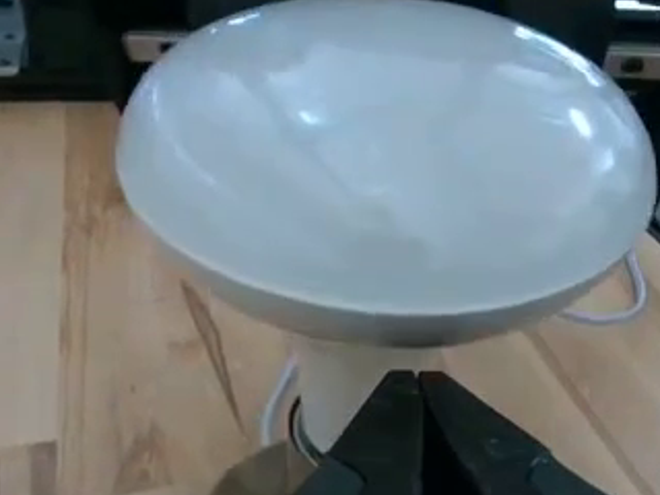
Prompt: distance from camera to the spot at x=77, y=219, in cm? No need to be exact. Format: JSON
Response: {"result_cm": 38}

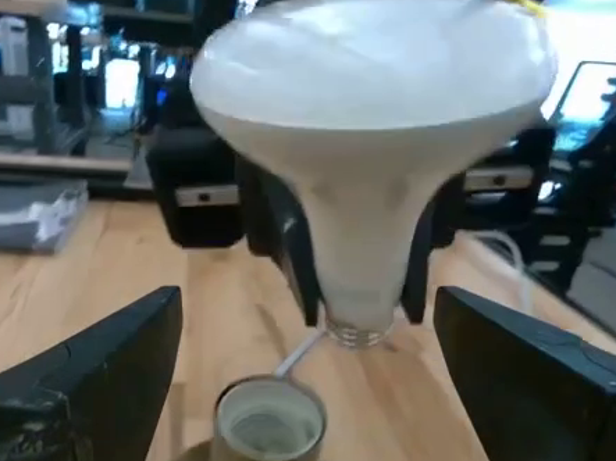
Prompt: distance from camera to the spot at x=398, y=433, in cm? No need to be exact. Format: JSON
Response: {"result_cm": 27}

